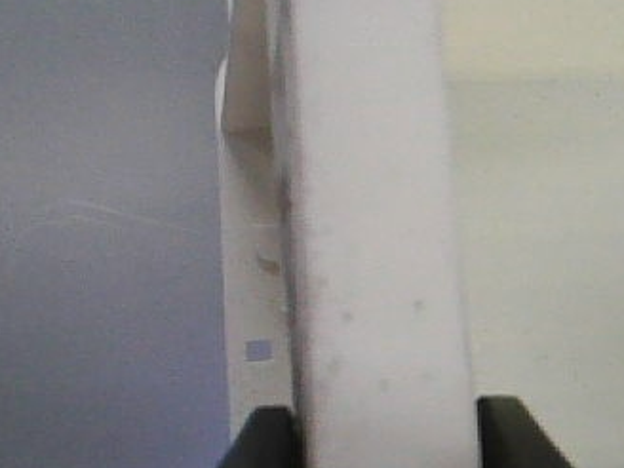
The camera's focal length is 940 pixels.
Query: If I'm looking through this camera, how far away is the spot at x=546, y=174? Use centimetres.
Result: ~32.8 cm.
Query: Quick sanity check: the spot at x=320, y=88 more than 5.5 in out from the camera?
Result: No.
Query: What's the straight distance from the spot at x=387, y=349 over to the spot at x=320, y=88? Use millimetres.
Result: ~28 mm.
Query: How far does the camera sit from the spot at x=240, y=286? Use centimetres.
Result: ~40.4 cm.
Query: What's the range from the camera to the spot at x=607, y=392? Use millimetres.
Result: ~312 mm.
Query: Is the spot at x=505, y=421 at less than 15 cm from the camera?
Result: Yes.
